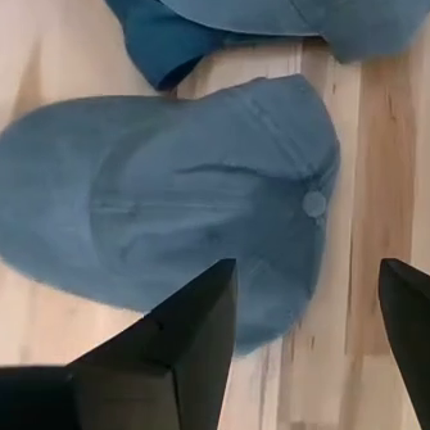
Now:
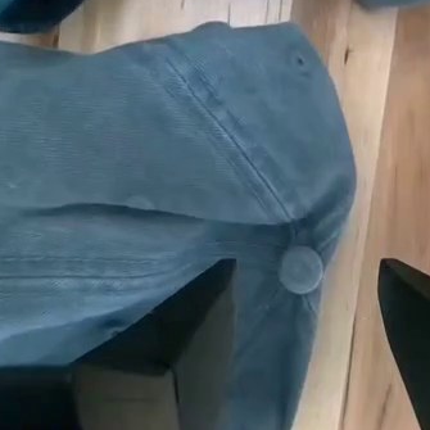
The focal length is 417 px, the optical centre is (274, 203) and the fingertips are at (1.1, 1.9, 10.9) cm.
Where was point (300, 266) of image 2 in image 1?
[313, 202]
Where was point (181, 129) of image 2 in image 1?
[249, 127]
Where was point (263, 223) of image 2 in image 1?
[292, 178]
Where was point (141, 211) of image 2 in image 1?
[230, 167]
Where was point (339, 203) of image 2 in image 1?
[332, 164]
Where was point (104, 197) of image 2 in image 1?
[214, 160]
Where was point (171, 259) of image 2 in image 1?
[246, 193]
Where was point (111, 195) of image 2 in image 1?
[216, 159]
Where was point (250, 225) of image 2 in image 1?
[285, 178]
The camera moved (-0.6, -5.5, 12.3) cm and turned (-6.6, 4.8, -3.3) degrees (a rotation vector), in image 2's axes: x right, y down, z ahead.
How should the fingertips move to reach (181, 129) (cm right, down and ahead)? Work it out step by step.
Same point in image 1: (249, 127)
Lens distortion: small
Corrected for the turn = (249, 127) rotated by (6.6, -4.8, 3.3) degrees = (218, 73)
Parallax in y = 73 - 129 = -56 px
Pixels from centre = 73 - 203 = -130 px
Depth = (focal length · move down - pixels from centre · move ahead) / parallax = (417 · (-5.5) - (-130) · 12.3) / (-56) = (-2293.5 - (-1599)) / (-56) = -694.5 / (-56) = 12.4 cm
Right of the camera = (x - centre x) · depth / focal length = (181 - 274) · 12.4 / 417 = -2.8 cm
Down from the camera = (y - centre y) · depth / focal length = (129 - 203) · 12.4 / 417 = -2.2 cm
From the fingertips = (right, down, depth) - fingertips = (-2.8, -2.2, 12.4) - (1.1, 1.9, 10.9) = (-3.9, -4.1, 1.5) cm
Between the fingers? no
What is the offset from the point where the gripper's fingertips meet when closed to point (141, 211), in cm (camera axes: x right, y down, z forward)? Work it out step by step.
Same point in image 1: (230, 167)
Lens distortion: small
Corrected for the turn = (230, 167) rotated by (6.6, -4.8, 3.3) degrees = (197, 114)
Parallax in y = 114 - 211 = -97 px
Pixels from centre = 114 - 203 = -89 px
Depth = (focal length · move down - pixels from centre · move ahead) / parallax = (417 · (-5.5) - (-89) · 12.3) / (-97) = (-2293.5 - (-1094.7)) / (-97) = -1198.8 / (-97) = 12.4 cm
Right of the camera = (x - centre x) · depth / focal length = (141 - 274) · 12.4 / 417 = -4.0 cm
Down from the camera = (y - centre y) · depth / focal length = (211 - 203) · 12.4 / 417 = 0.2 cm
From the fingertips = (right, down, depth) - fingertips = (-4.0, 0.2, 12.4) - (1.1, 1.9, 10.9) = (-5.1, -1.7, 1.5) cm
Between the fingers? no
